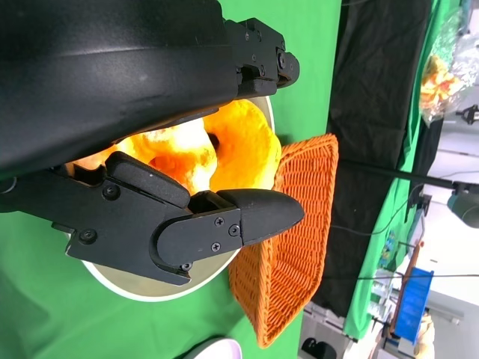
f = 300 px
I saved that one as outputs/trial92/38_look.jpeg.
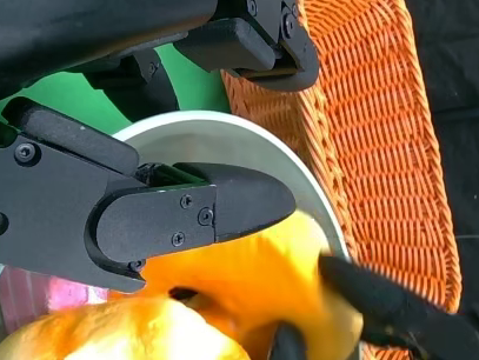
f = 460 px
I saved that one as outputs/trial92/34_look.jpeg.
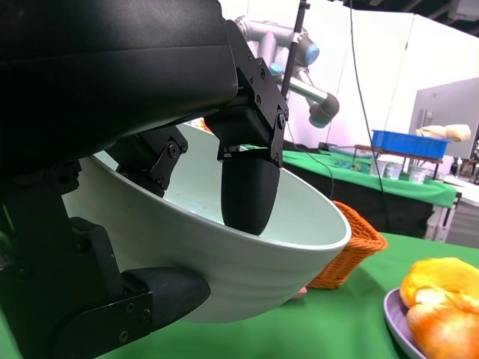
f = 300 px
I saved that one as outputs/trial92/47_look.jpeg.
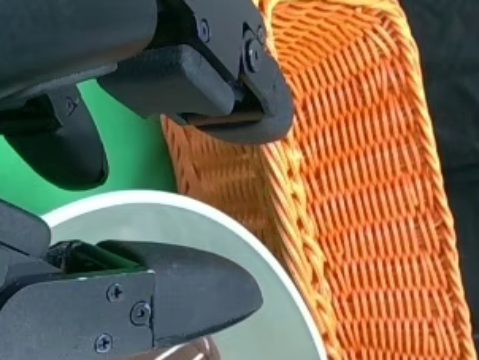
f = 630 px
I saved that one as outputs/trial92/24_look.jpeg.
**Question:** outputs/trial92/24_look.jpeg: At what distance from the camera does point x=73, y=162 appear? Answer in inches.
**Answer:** 6.7 inches

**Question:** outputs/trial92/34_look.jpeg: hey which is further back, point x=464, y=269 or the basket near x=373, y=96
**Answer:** point x=464, y=269

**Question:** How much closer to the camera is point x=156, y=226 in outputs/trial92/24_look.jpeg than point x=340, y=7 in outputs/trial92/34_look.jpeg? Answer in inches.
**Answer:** 6.6 inches

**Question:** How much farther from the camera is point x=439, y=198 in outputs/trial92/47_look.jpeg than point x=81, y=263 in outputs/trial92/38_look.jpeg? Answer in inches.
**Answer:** 30.1 inches

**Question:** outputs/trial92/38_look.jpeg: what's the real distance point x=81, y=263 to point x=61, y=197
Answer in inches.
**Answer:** 9.4 inches

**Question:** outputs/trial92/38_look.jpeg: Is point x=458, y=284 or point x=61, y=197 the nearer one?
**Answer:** point x=61, y=197

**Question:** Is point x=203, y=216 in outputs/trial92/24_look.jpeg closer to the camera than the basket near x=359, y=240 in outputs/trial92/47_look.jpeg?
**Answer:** yes

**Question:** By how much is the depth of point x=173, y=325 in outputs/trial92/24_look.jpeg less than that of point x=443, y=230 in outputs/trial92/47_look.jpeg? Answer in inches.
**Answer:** 37.0 inches

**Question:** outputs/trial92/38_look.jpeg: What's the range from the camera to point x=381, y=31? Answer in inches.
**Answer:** 33.6 inches

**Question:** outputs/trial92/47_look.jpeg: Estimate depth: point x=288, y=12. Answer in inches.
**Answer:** 78.3 inches

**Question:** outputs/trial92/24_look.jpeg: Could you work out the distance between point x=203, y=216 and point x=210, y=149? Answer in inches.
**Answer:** 4.2 inches

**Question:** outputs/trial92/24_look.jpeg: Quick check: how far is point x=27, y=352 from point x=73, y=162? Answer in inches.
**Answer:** 3.1 inches

